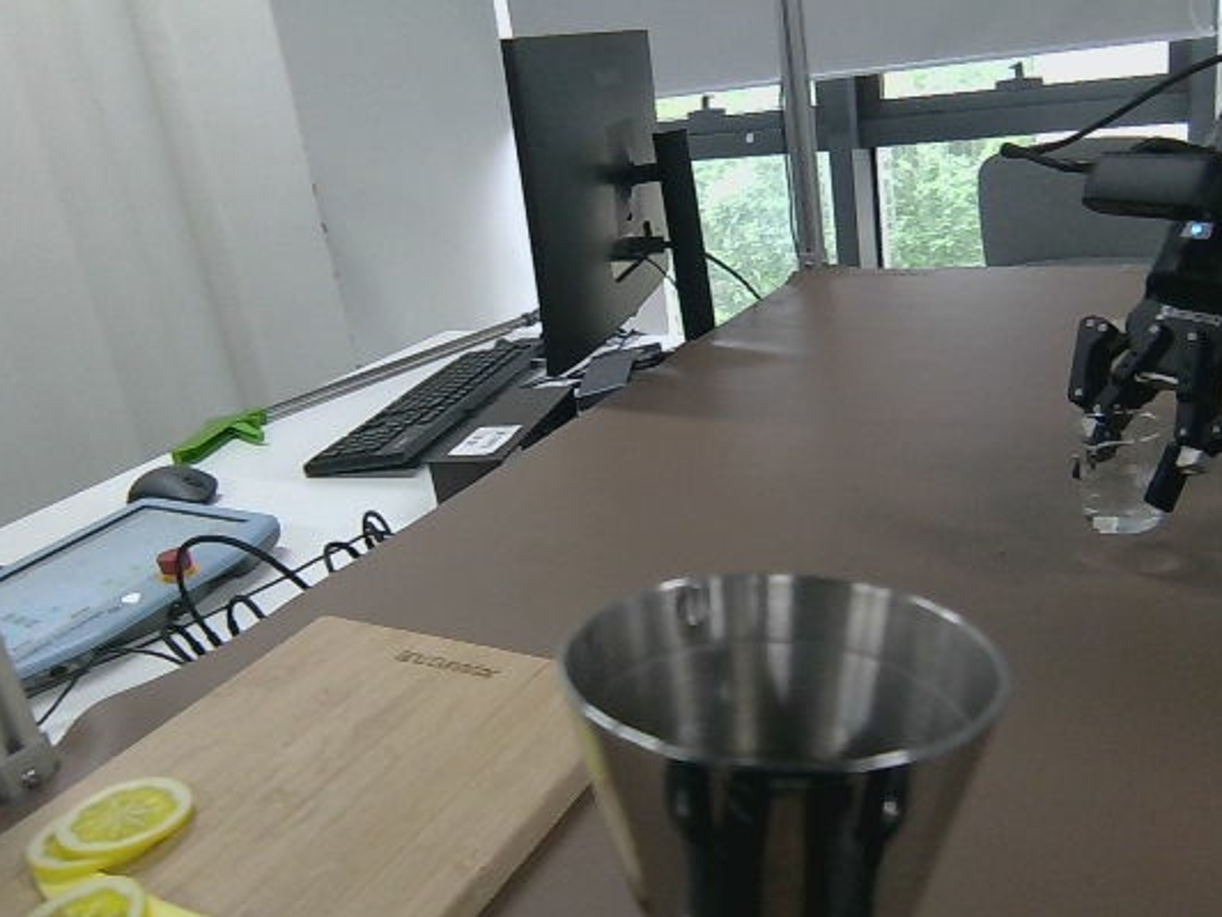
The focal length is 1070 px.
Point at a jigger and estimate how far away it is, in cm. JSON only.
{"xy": [747, 837], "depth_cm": 18.6}
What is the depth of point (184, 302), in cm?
259.5
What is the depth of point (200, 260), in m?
2.599
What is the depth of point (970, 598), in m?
0.629
